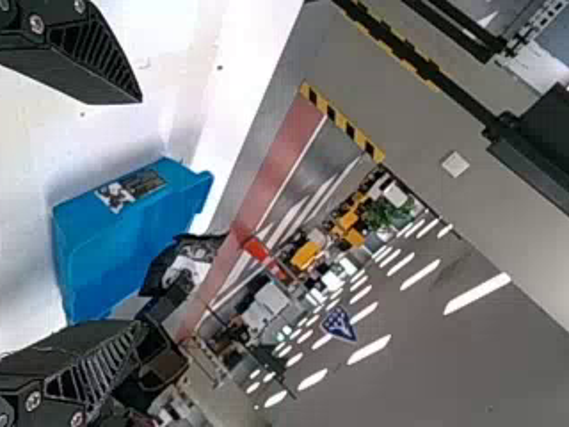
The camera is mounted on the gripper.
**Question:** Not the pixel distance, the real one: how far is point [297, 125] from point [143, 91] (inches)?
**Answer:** about 119.9 inches

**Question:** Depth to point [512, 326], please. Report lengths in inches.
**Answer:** about 143.4 inches

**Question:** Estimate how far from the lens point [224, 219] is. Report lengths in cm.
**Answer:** about 381.7 centimetres

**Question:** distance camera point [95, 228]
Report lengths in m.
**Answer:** about 0.451 metres

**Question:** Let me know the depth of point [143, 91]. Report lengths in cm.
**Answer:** about 44.2 centimetres

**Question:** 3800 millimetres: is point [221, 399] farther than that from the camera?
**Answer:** yes

